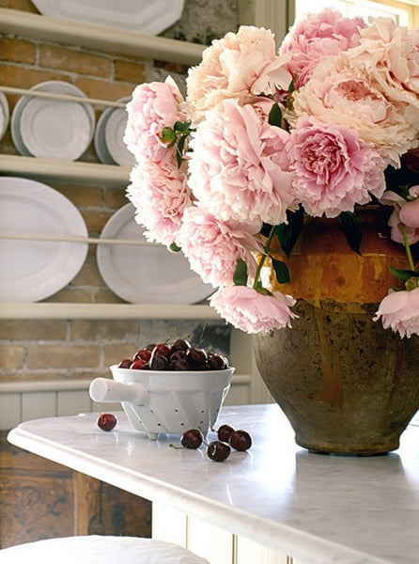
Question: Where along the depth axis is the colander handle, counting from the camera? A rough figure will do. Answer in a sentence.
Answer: The colander handle is at a depth of 1.9 meters.

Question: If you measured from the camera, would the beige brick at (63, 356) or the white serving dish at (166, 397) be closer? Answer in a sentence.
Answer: Between the beige brick at (63, 356) and the white serving dish at (166, 397), the one that comes first in depth is the white serving dish.

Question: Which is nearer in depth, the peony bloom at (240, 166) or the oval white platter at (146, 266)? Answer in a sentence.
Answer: Comparing the peony bloom at (240, 166) and the oval white platter at (146, 266), the smaller distance from the camera belongs to the peony bloom.

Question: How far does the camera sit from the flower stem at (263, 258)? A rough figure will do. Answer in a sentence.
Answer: The flower stem at (263, 258) has a depth from the camera of 1.8 meters.

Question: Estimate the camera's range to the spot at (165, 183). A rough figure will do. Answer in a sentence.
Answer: From the viewpoint of this photo, the spot at (165, 183) is 1.9 meters away.

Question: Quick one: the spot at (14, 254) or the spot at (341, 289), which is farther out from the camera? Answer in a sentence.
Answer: Comparing how far the spot at (341, 289) and the spot at (14, 254) are from the camera, the farther is the spot at (14, 254).

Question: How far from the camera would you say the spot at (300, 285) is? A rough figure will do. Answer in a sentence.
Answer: The range from the camera to the spot at (300, 285) is 1.8 meters.

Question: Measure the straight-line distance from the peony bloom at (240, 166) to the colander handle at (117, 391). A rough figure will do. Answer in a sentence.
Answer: The actual distance between the peony bloom at (240, 166) and the colander handle at (117, 391) is close to 0.4 meters.

